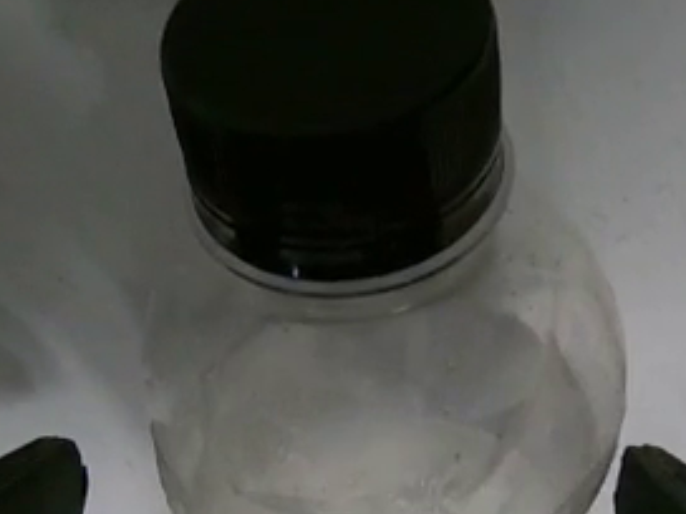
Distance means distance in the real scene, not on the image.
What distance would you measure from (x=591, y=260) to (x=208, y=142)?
3.92 inches

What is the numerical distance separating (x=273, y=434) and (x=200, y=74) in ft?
0.135

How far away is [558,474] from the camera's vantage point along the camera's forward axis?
0.114 m

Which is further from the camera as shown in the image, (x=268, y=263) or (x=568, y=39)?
(x=568, y=39)

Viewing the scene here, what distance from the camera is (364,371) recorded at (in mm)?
102

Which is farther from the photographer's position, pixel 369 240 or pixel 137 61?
pixel 137 61

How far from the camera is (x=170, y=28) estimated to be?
8.7 centimetres

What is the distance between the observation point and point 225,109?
8.0 cm

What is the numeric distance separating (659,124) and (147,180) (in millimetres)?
73

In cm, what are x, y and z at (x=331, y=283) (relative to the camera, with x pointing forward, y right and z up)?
(9.0, -0.1, -0.3)

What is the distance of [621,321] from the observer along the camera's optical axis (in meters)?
0.184

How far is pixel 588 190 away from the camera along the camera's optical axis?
0.498 feet

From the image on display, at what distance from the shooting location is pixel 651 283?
0.575 feet

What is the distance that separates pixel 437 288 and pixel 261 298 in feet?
0.058

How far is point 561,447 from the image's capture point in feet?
0.368

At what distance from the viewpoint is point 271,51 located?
84 mm

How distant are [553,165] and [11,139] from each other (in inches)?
2.94

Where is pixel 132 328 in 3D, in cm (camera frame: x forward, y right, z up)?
(15.2, -3.2, -1.1)

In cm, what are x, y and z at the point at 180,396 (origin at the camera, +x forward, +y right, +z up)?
(11.1, -1.8, -1.6)

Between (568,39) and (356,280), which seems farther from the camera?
(568,39)
